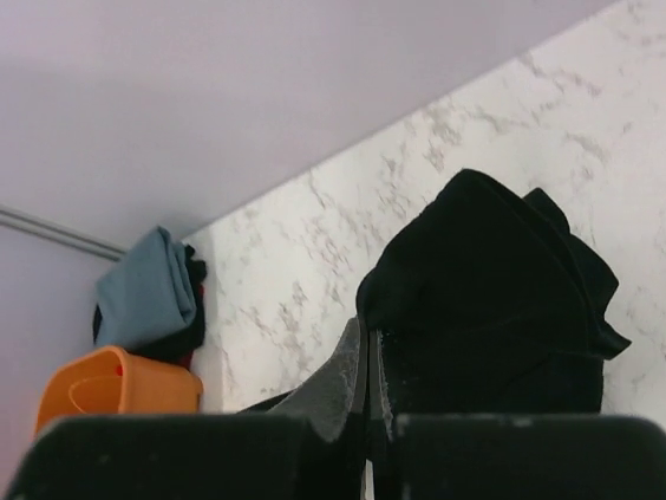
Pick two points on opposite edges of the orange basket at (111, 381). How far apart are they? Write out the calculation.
Physical size ≈ 28.1 cm
Edge pixels: (44, 393), (191, 374)
Size in the image = sqrt((191 - 44)^2 + (393 - 374)^2) = 148 px
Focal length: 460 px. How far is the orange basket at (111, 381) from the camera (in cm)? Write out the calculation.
Depth = focal length * physical size / size in the image = 460 * 28.1 / 148 = 87.3 cm
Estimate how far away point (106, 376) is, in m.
0.89
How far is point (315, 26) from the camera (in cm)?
62.0
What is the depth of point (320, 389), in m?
0.09
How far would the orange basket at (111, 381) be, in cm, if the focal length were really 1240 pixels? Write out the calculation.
Depth = focal length * physical size / size in the image = 1240 * 28.1 / 148 = 235.4 cm
